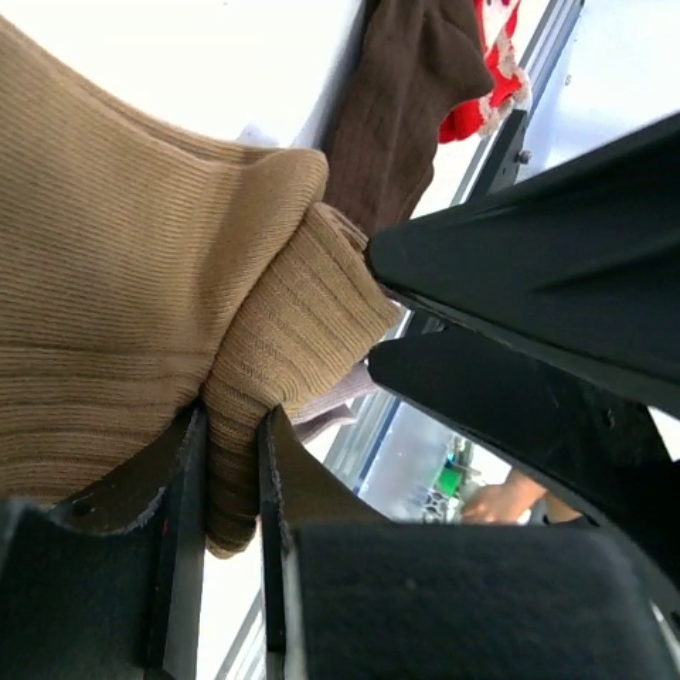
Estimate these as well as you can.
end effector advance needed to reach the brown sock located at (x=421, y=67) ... 12 cm
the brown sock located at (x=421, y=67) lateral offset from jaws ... 6 cm right
